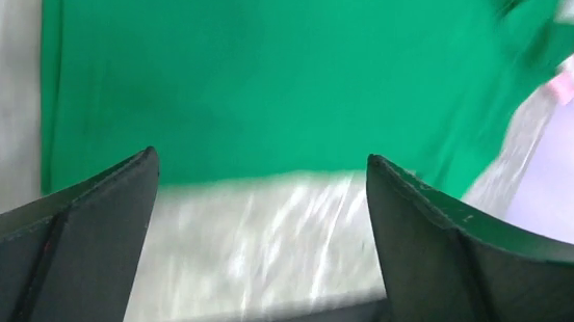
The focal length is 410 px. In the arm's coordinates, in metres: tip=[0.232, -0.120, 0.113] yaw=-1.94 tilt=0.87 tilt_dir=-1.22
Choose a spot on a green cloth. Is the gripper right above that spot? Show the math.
Green cloth: pixel (254, 19)
Going straight down, the gripper lands at: (146, 96)
Gap right in the picture ~ 0.071 m
Gap up in the picture ~ 0.036 m
Picture right, in the arm's axes = (cos(yaw), sin(yaw)) = (cos(-1.94), sin(-1.94)) = (-0.361, -0.933)
Picture up, in the arm's axes = (-sin(yaw), cos(yaw)) = (0.933, -0.361)
Move = gap right * picture right + gap up * picture up = 0.071 * (-0.361, -0.933) + 0.036 * (0.933, -0.361) = (0.008, -0.079) m
Goal = tip + move = (0.232, -0.120) + (0.008, -0.079) = (0.240, -0.199) m
Length of the move = sqrt(0.008**2 + (-0.079)**2) = 0.079 m
Lined up (within 0.02 m)? 0.079 >= 0.02, so no
